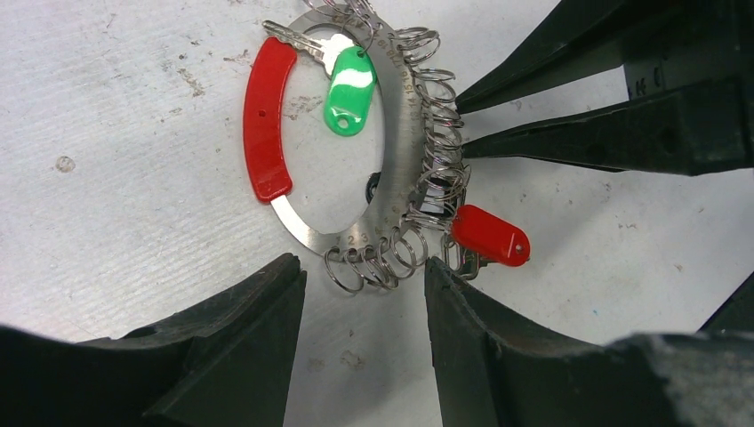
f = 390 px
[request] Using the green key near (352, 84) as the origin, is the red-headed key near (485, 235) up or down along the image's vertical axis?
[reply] Down
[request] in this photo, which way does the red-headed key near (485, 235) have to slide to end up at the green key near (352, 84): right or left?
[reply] Left
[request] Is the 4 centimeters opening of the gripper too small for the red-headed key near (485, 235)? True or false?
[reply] False
